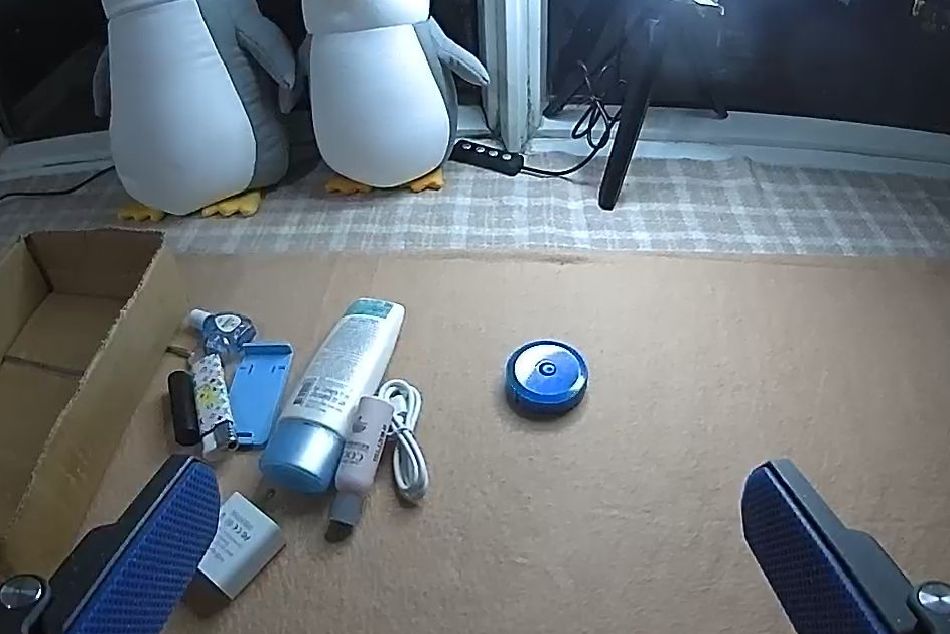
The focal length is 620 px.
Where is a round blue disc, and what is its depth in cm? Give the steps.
Location: (544, 370)
Edge pixels: (506, 378), (587, 378)
Size in the image = 587 - 506 = 81 px
Real size ≈ 4.9 cm
Distance = focal length · real size / size in the image = 620 · 4.9 / 81 = 37.5 cm
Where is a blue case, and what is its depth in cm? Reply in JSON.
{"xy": [264, 361], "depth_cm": 39.6}
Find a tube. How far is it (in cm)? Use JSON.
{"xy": [349, 365], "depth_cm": 36.2}
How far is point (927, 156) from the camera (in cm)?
57.4
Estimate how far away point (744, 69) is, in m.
0.567
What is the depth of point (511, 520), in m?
0.311
